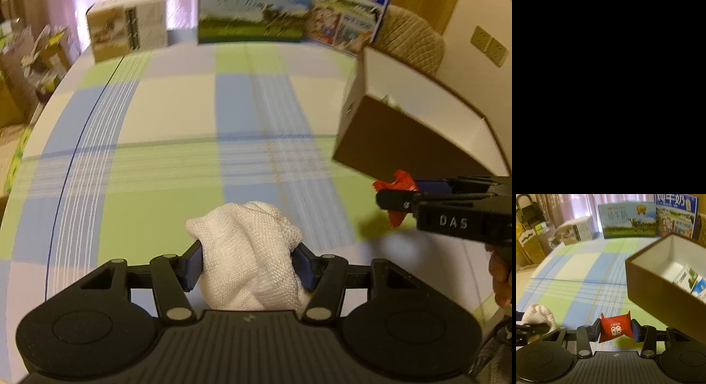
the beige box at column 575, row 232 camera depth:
53.2 centimeters
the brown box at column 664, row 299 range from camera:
17.2 centimeters
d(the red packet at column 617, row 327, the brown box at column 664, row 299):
10.2 centimeters
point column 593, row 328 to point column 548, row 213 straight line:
210.6 centimeters
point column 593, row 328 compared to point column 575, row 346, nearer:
point column 593, row 328
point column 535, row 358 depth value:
4.2 centimeters
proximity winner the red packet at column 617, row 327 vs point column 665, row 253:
the red packet at column 617, row 327
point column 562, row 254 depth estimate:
52.6 centimeters
